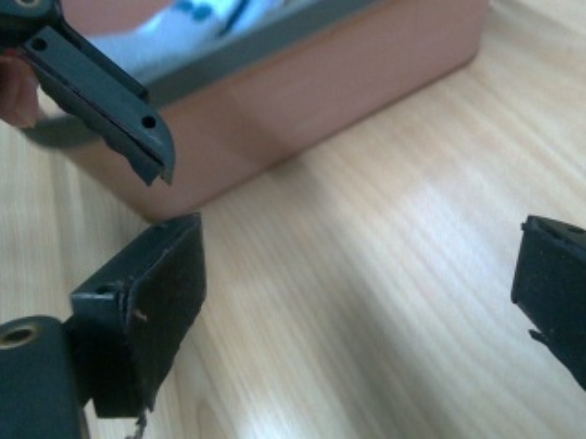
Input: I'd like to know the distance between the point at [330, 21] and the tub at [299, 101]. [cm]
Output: ~4.3 centimeters
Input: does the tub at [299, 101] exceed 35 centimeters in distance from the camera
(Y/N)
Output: N.
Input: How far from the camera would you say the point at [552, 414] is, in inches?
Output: Around 5.5 inches.
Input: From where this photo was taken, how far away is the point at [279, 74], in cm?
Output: 18.7 centimeters from the camera.
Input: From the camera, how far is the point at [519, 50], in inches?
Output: The camera is 9.5 inches from the point at [519, 50].
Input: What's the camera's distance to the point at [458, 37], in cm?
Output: Depth: 22.3 centimeters.
